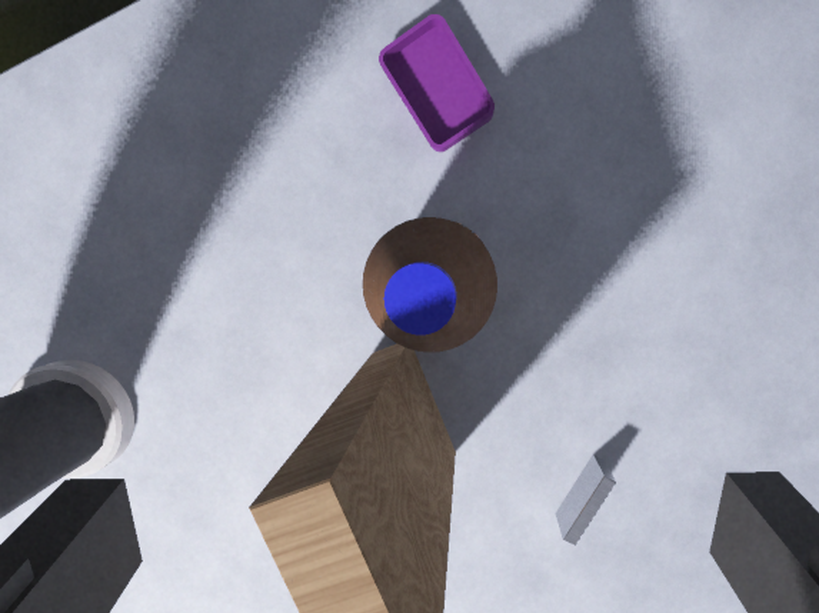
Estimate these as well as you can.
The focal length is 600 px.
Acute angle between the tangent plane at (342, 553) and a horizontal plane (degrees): 0°
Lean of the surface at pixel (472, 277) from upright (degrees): 29°
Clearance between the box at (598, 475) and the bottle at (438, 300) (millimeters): 149 millimeters
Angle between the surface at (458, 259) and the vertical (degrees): 29°
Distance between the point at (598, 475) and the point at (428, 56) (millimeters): 318 millimeters
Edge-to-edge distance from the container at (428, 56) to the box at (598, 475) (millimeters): 253 millimeters
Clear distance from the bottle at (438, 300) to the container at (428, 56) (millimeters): 47 millimeters
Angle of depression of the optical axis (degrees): 80°
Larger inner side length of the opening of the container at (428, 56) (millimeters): 69 millimeters
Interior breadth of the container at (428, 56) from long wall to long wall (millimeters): 45 millimeters
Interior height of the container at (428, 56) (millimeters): 16 millimeters
